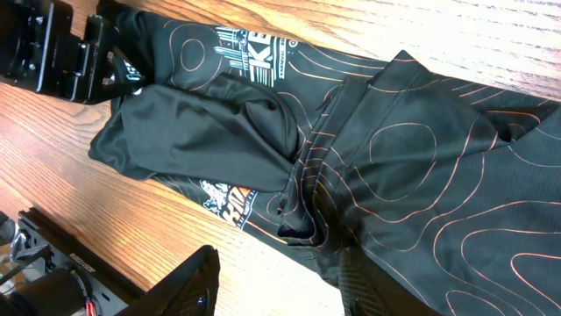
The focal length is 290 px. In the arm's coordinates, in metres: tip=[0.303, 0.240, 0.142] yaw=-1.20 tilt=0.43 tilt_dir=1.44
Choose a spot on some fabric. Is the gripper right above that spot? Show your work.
Fabric: at (379, 157)
Where the gripper would land: (345, 165)
Gap right in the image ~ 0.024 m
Gap up in the image ~ 0.008 m
Image right, in the arm's axes = (cos(yaw), sin(yaw)) = (cos(-1.20), sin(-1.20)) = (0.362, -0.932)
Image up, in the arm's axes = (-sin(yaw), cos(yaw)) = (0.932, 0.362)
Move = gap right * image right + gap up * image up = 0.024 * (0.362, -0.932) + 0.008 * (0.932, 0.362) = (0.016, -0.019) m
Goal = tip + move = (0.303, 0.240) + (0.016, -0.019) = (0.319, 0.221) m
Distance to move = sqrt(0.016**2 + (-0.019)**2) = 0.025 m
Lined up (within 0.02 m)? 0.025 >= 0.02, so no
